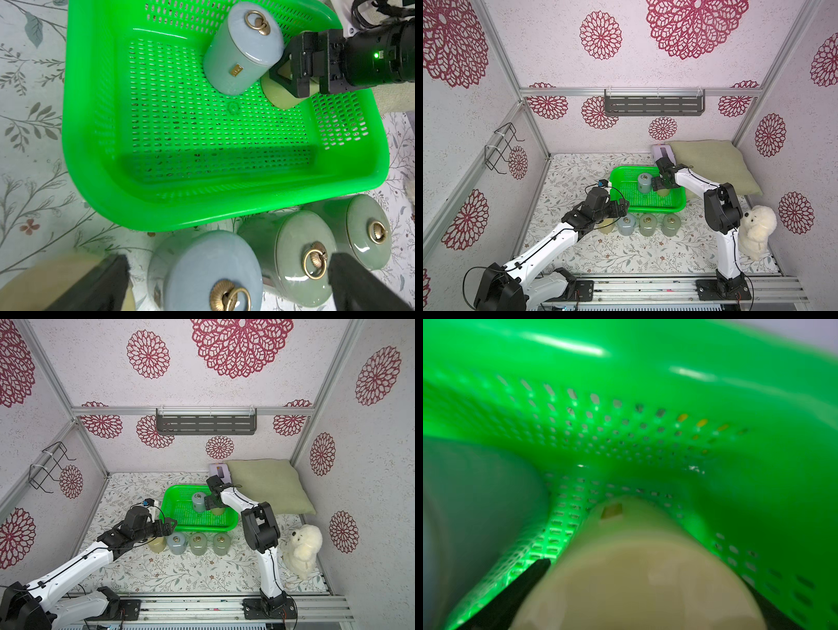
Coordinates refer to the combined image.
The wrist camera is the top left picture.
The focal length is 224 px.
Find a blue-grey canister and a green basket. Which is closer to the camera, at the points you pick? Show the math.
Blue-grey canister: pixel (242, 51), depth ≈ 25.1 cm
Green basket: pixel (242, 210), depth ≈ 18.0 cm
Depths: 18.0 < 25.1
Closer: green basket
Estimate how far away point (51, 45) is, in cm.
24.0
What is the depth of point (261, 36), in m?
0.260
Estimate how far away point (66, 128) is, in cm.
14.0
